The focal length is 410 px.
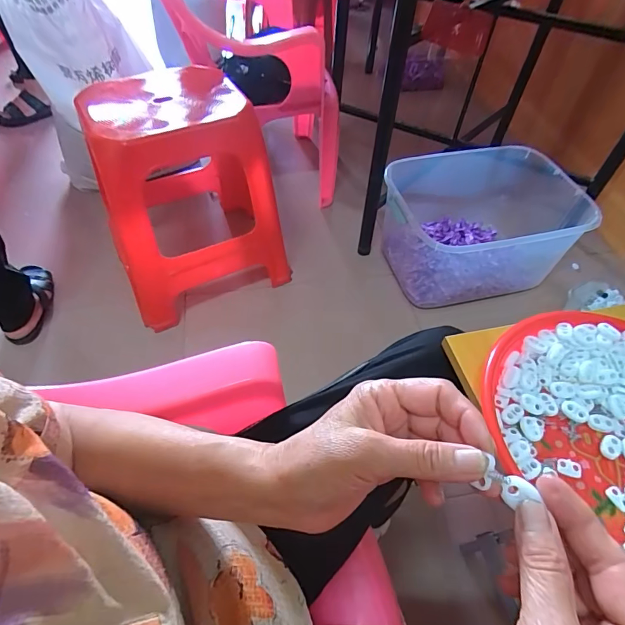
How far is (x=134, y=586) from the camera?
22.5 cm

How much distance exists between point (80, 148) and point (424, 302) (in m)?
1.104

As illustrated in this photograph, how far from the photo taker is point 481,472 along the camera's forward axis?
0.653ft

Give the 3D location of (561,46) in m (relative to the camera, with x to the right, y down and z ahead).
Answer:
(0.742, -0.793, 1.214)

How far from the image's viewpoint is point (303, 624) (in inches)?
12.69

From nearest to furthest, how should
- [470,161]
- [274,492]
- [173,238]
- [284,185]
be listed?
[274,492] < [470,161] < [173,238] < [284,185]

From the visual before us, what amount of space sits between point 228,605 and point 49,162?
202.5 centimetres

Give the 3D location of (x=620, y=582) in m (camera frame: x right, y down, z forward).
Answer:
(0.130, 0.113, 0.171)

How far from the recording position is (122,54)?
3.383 ft

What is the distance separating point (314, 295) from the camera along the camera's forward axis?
112.7 centimetres

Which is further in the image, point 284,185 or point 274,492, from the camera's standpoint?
point 284,185

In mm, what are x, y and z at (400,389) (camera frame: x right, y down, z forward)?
(52, 45, 240)

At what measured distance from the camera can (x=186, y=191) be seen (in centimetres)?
117.0

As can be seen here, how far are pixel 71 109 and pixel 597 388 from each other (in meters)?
1.307

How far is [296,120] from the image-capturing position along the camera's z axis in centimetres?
142.6

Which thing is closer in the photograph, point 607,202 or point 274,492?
point 274,492

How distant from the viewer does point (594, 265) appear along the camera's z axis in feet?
3.586

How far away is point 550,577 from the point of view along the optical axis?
0.169 meters

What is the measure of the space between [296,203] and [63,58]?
719mm

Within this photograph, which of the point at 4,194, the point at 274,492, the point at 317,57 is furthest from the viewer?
the point at 4,194

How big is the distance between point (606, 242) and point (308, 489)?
4.257 feet

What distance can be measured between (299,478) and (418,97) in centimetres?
207.9

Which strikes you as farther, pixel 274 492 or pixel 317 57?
pixel 317 57
